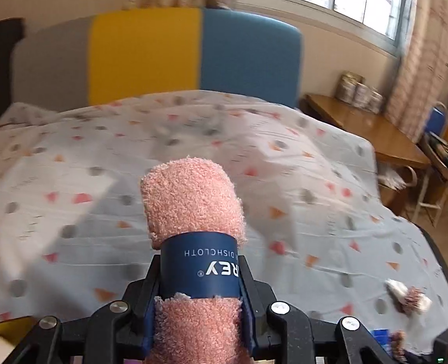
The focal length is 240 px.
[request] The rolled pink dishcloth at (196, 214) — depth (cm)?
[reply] Approximately 9.9 centimetres.
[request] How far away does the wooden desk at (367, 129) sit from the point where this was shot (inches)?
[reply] Roughly 35.1 inches.
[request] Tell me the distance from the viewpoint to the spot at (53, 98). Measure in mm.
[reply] About 662 millimetres from the camera.
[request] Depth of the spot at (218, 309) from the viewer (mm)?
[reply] I'd say 77 millimetres.
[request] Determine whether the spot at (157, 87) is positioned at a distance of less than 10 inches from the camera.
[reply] No
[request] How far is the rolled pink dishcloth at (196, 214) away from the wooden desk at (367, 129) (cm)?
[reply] About 104.9 centimetres, straight-line.
